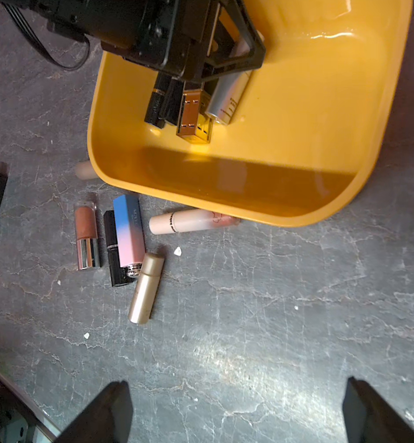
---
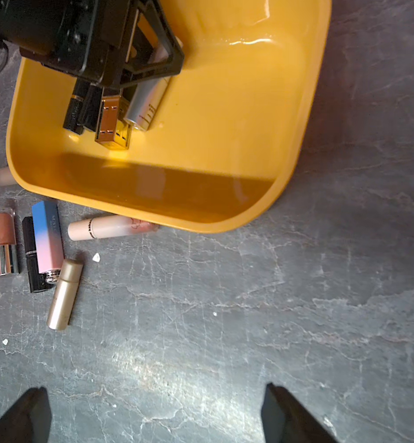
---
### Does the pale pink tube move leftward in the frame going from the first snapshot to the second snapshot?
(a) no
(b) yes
b

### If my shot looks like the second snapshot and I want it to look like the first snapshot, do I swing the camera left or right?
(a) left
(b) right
a

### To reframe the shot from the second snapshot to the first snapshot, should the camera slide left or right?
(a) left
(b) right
a

